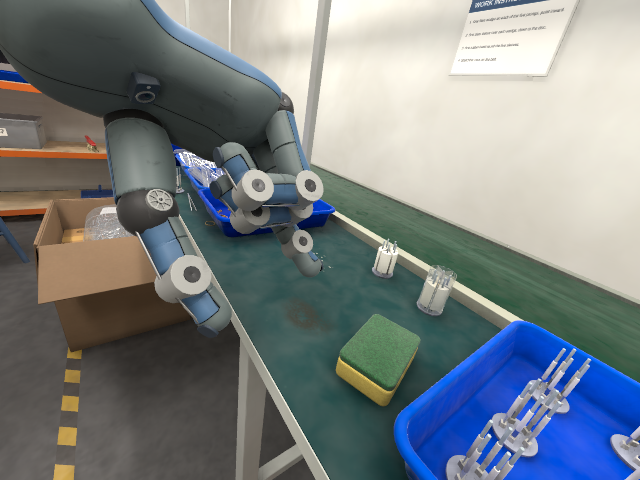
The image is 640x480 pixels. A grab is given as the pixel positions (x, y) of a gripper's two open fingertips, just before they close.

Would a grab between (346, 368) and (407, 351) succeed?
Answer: No

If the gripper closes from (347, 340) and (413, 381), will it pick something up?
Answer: Yes

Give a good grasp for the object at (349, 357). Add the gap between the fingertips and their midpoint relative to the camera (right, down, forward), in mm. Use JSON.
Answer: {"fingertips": [[338, 352], [412, 377]], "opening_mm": 87, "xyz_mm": [63, 145, 321]}

